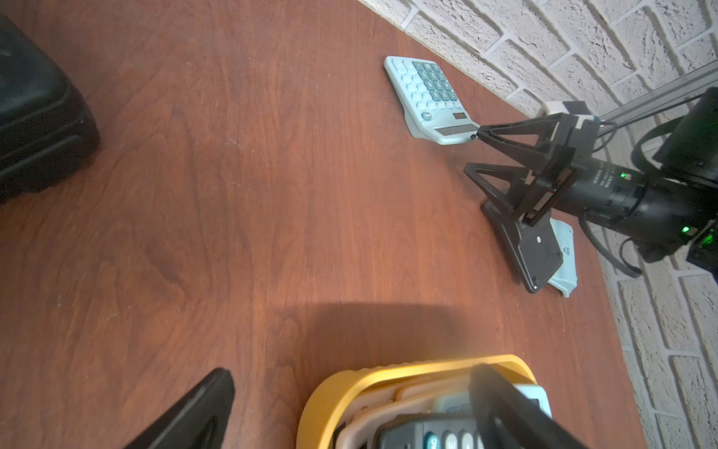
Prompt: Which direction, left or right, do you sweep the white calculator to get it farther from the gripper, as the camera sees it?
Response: right

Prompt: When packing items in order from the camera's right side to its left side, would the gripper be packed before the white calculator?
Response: no

